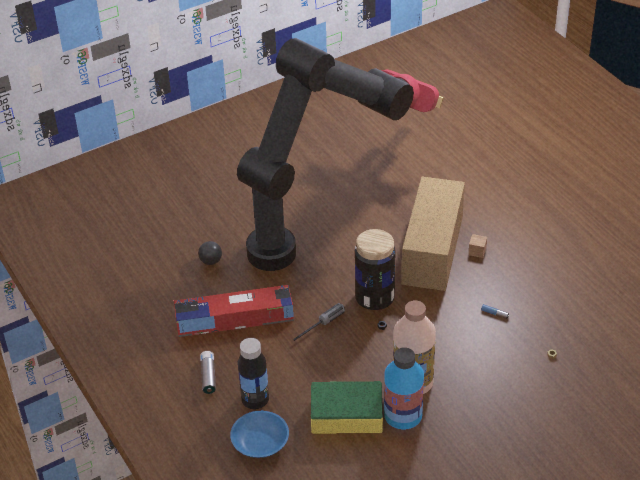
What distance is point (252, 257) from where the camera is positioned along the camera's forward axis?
87.79 inches

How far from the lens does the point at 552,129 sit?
248.7cm

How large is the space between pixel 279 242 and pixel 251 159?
0.550 feet

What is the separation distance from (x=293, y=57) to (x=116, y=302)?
1.627ft

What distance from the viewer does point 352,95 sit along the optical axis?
2.127m

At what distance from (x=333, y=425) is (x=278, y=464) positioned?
0.099 metres

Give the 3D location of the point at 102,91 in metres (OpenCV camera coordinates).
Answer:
(-0.388, -0.265, 2.412)

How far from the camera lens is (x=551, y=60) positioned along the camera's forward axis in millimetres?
2642

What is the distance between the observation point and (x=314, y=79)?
2.067 meters

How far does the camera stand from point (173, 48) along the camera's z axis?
2439mm

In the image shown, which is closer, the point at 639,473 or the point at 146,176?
the point at 639,473

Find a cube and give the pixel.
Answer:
(477,246)

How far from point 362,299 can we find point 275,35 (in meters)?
0.641

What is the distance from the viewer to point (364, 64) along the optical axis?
264.9 cm

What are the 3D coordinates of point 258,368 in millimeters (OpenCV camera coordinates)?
(-90, 187, 1969)

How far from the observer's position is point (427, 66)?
263.8 cm

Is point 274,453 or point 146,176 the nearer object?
point 274,453

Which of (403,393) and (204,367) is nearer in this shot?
(403,393)
